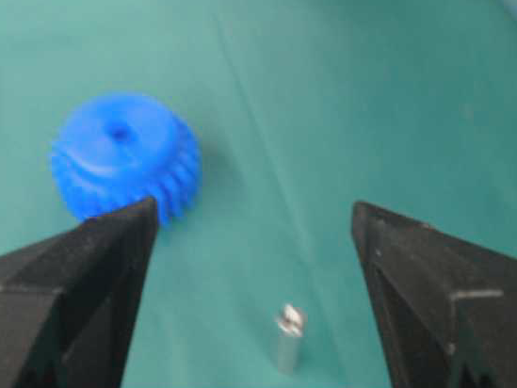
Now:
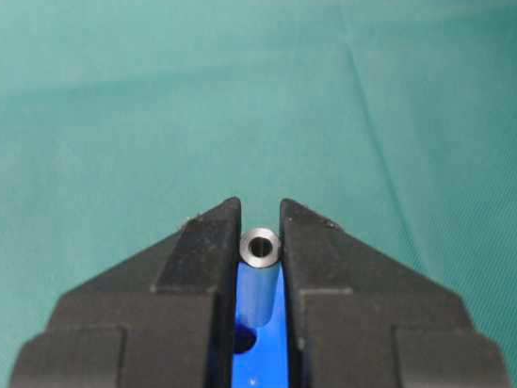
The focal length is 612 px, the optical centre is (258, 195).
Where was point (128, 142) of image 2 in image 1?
[49, 60]
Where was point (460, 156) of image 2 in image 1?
[282, 59]
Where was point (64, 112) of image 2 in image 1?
[1, 45]
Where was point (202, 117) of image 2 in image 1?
[103, 44]
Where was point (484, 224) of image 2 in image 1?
[297, 95]
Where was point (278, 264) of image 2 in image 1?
moved
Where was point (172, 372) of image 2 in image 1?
on the gripper
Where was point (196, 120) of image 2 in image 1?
[98, 46]
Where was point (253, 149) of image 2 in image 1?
[139, 61]
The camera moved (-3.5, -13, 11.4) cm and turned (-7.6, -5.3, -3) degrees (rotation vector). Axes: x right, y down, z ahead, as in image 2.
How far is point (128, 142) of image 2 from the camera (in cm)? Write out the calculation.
In image 1: (49, 60)
Lens distortion: small
Corrected for the turn = (49, 60) rotated by (7.6, 5.3, 3) degrees = (113, -33)
Shift in y = -33 - 142 = -175 px
Pixels from centre = -33 - 195 = -228 px
Depth = (focal length * move down - pixels from centre * move ahead) / shift = (612 * (-13) - (-228) * 11.4) / (-175) = (-7956 - (-2599.2)) / (-175) = -5356.8 / (-175) = 30.6 cm
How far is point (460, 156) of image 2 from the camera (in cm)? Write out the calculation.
In image 1: (282, 59)
Lens distortion: small
Corrected for the turn = (282, 59) rotated by (7.6, 5.3, 3) degrees = (351, -28)
Shift in y = -28 - 156 = -184 px
Pixels from centre = -28 - 195 = -223 px
Depth = (focal length * move down - pixels from centre * move ahead) / shift = (612 * (-13) - (-223) * 11.4) / (-184) = (-7956 - (-2542.2)) / (-184) = -5413.8 / (-184) = 29.4 cm
